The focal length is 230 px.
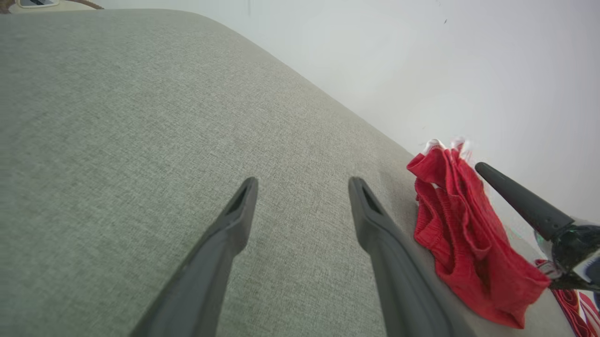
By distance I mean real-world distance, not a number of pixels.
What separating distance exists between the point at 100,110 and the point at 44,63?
60 mm

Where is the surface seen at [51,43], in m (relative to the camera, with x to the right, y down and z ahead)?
(-0.193, -0.095, 0.167)

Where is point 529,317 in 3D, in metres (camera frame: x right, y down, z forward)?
(0.272, 0.180, 0.246)

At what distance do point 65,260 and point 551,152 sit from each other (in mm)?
906

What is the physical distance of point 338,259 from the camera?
0.553 feet

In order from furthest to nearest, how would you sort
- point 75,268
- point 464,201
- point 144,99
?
1. point 464,201
2. point 144,99
3. point 75,268

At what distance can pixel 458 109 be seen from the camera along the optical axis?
21.77 inches

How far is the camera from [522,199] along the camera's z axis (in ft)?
0.579

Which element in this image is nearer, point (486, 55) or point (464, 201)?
point (464, 201)

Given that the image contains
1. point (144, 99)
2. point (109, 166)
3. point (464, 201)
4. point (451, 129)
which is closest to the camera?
point (109, 166)

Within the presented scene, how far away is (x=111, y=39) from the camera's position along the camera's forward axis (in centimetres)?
20.4

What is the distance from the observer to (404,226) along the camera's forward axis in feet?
0.753

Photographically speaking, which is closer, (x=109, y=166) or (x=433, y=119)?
(x=109, y=166)

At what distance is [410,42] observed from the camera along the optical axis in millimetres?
499

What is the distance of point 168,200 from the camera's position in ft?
0.453

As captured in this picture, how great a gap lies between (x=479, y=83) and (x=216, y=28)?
57.5 centimetres

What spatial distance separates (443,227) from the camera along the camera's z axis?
21.9cm

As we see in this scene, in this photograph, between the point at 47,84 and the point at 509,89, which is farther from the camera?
the point at 509,89

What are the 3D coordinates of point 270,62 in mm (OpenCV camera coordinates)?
(-43, -159, 360)

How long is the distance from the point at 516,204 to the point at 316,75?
1.576ft

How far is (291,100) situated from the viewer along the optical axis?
0.289 m

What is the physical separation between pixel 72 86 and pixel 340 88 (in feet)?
1.690

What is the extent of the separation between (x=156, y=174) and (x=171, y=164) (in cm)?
1.2
